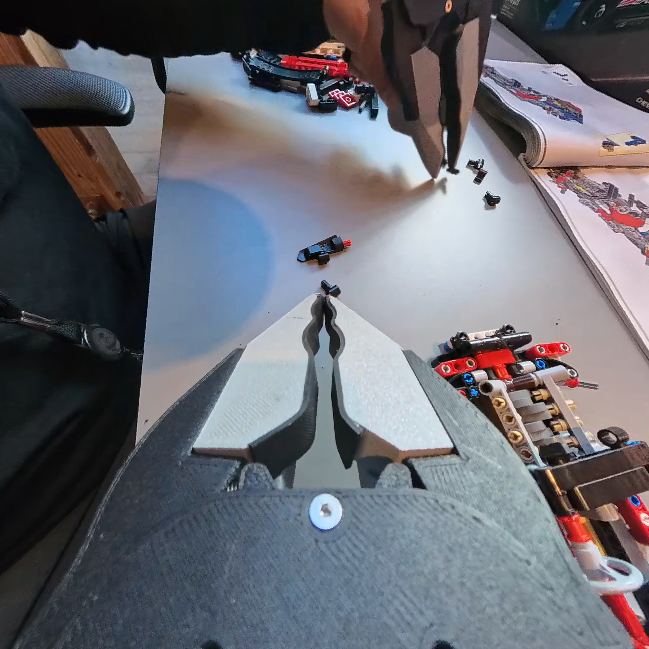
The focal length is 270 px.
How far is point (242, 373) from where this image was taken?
3.38 inches

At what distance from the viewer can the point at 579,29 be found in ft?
1.38

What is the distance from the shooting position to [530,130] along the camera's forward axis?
11.29 inches

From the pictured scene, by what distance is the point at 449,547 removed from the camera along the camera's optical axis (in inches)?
1.79

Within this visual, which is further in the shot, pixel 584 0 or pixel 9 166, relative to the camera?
pixel 584 0

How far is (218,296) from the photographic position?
191 millimetres

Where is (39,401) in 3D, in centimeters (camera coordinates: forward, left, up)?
(16.4, 17.1, -4.6)

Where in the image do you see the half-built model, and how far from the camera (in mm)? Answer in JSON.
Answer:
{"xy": [520, 393], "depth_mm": 144}

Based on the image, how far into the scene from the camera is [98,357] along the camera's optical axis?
195 millimetres

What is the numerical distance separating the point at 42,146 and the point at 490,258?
375 mm

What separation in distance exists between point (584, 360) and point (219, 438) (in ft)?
0.81

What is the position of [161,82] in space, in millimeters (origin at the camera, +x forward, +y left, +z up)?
(571, 342, 506)

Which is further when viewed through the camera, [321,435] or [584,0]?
[584,0]

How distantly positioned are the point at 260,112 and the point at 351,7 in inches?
5.02

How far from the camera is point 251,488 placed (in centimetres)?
5.6

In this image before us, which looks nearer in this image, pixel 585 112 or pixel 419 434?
pixel 419 434

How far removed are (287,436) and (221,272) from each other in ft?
0.53

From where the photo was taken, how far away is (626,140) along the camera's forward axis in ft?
0.98
